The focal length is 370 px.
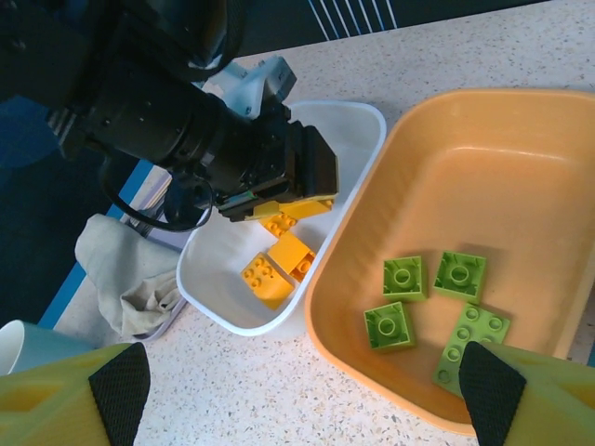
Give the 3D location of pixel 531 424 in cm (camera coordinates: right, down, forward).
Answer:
(4.3, 3.6, 6.6)

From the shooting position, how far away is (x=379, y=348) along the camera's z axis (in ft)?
0.91

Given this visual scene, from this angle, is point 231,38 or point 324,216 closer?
point 231,38

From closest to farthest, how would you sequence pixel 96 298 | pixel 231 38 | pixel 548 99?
pixel 231 38 → pixel 548 99 → pixel 96 298

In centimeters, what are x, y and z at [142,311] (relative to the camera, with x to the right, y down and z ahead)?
(-17.7, 9.6, 41.1)

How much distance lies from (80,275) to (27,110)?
272mm

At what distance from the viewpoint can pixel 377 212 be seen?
0.32 m

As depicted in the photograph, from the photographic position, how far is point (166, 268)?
457mm

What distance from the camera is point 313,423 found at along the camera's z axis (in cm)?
29.8

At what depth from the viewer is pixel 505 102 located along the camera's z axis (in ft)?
0.94

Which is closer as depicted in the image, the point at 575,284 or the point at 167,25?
the point at 167,25

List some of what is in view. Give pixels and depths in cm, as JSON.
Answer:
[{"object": "orange tub", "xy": [521, 158], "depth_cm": 31.0}]

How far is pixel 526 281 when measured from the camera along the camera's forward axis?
266 millimetres

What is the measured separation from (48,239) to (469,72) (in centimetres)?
66.6

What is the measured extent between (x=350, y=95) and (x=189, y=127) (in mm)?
308

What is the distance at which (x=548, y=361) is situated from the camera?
0.08m

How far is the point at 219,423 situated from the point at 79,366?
1.010 ft

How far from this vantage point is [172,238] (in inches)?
19.91
